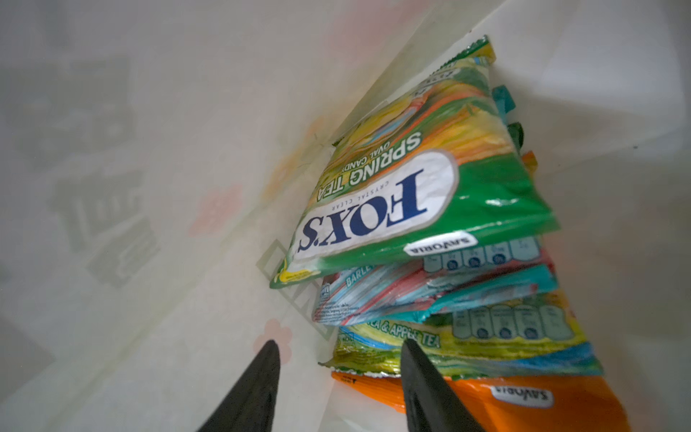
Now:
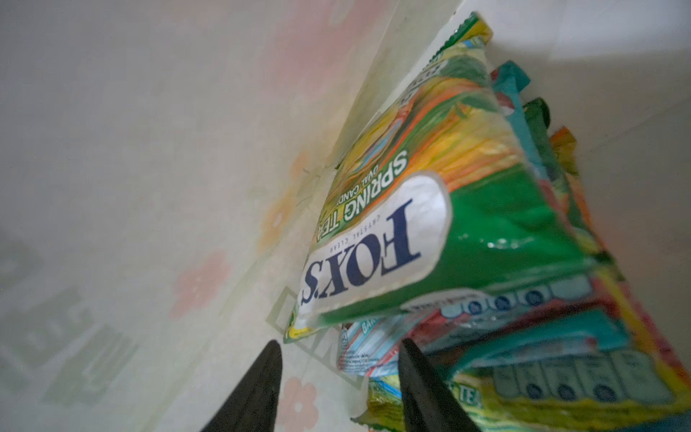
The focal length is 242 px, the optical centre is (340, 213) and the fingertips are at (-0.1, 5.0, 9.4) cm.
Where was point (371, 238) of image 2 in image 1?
[378, 199]
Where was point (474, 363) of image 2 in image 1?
[442, 308]
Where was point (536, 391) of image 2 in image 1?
[483, 333]
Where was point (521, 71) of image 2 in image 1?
[510, 97]
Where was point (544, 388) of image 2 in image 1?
[490, 331]
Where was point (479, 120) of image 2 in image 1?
[484, 119]
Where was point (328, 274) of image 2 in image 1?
[329, 227]
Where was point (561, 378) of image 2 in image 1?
[503, 323]
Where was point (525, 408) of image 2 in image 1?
[473, 346]
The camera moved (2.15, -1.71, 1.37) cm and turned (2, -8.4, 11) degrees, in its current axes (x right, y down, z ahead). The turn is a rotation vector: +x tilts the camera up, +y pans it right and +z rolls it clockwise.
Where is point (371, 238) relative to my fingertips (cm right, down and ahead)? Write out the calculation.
Same point in image 1: (378, 199)
Lens distortion: small
Corrected for the turn = (378, 199) rotated by (-2, 8.4, -11) degrees = (412, 196)
Parallax in y = 196 - 238 = -42 px
Pixels from centre = 196 - 213 = -17 px
Depth = (focal length * move down - pixels from centre * move ahead) / parallax = (242 * (-1.71) - (-17) * 1.37) / (-42) = (-413.82 - (-23.29)) / (-42) = -390.53 / (-42) = 9.3 cm
Right of the camera = (x - centre x) * depth / focal length = (371 - 340) * 9.3 / 242 = 1.2 cm
Down from the camera = (y - centre y) * depth / focal length = (238 - 213) * 9.3 / 242 = 1.0 cm
Offset = (right, down, depth) - fingertips = (1.2, 1.0, 9.3) - (-0.1, 5.0, 9.4) = (1.3, -4.0, -0.1) cm
Is that point where the fingertips would close? no
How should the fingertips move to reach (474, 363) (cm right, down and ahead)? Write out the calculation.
Same point in image 1: (442, 308)
Lens distortion: small
Corrected for the turn = (442, 308) rotated by (-2, 8.4, -11) degrees = (508, 299)
Parallax in y = 299 - 363 = -64 px
Pixels from centre = 299 - 213 = 86 px
Depth = (focal length * move down - pixels from centre * move ahead) / parallax = (242 * (-1.71) - 86 * 1.37) / (-64) = (-413.82 - 117.82) / (-64) = -531.64 / (-64) = 8.3 cm
Right of the camera: about 4.6 cm
Down from the camera: about 4.8 cm
Offset = (right, down, depth) - fingertips = (4.6, 4.8, 8.3) - (-0.1, 5.0, 9.4) = (4.7, -0.2, -1.1) cm
Is that point where the fingertips would close? maybe
